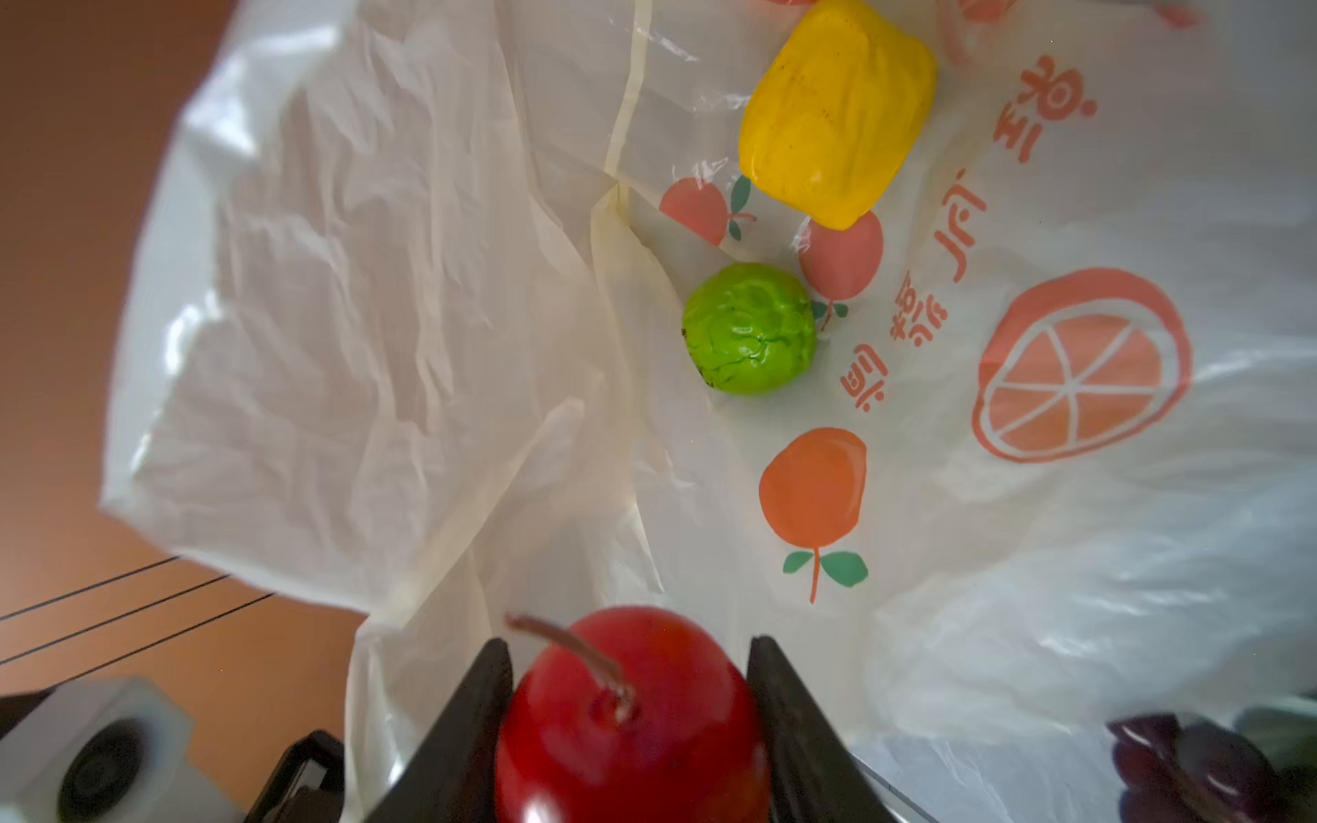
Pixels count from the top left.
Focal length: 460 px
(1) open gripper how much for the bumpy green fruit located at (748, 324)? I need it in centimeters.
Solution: 6.7 cm
